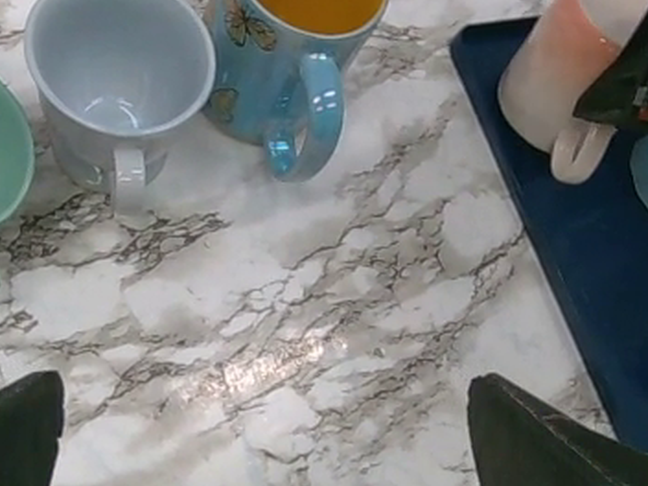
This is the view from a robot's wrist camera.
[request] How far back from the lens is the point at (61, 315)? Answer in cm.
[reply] 38 centimeters
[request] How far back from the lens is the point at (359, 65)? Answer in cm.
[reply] 50 centimeters
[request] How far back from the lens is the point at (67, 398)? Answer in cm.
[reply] 36 centimeters
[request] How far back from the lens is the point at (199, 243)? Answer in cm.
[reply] 42 centimeters
